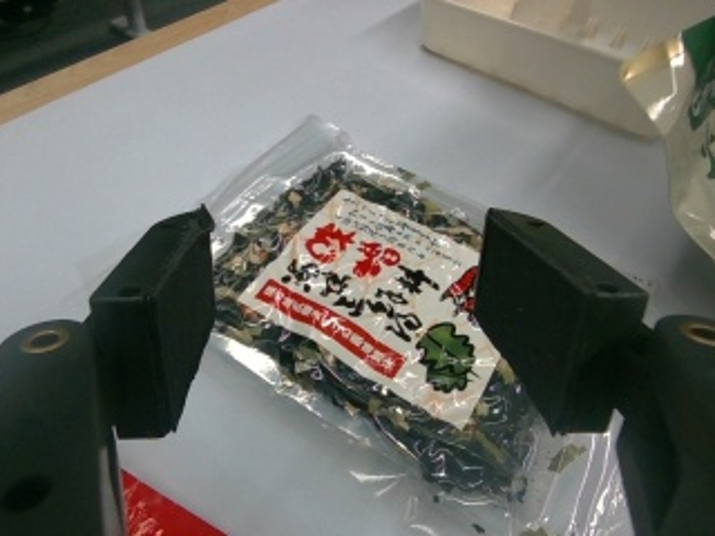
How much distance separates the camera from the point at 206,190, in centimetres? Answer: 30.1 centimetres, roughly.
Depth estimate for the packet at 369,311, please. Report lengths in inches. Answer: Roughly 9.2 inches from the viewpoint.
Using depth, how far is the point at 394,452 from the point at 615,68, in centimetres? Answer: Estimated: 30.5 centimetres.
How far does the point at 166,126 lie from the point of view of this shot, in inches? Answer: It's roughly 13.5 inches from the lens.
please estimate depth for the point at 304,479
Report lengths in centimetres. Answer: About 19.6 centimetres from the camera.
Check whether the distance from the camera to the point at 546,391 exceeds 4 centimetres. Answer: Yes
